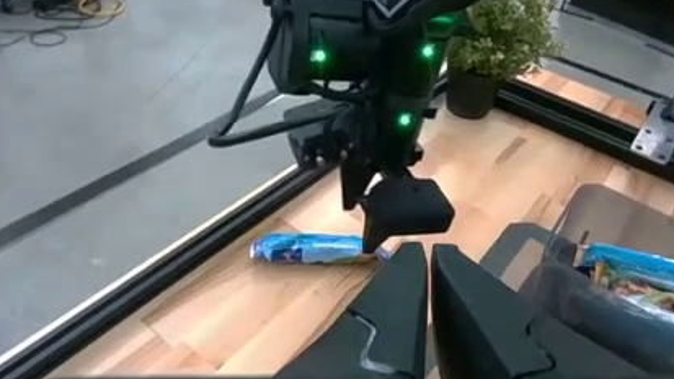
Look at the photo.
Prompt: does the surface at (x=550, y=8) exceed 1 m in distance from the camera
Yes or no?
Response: No

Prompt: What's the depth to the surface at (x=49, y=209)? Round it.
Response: 1.8 m

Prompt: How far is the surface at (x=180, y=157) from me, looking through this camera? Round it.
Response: 2.0 m

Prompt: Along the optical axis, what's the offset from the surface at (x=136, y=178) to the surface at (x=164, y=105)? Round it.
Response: 0.4 m

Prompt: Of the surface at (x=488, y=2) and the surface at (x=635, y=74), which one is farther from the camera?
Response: The surface at (x=635, y=74)

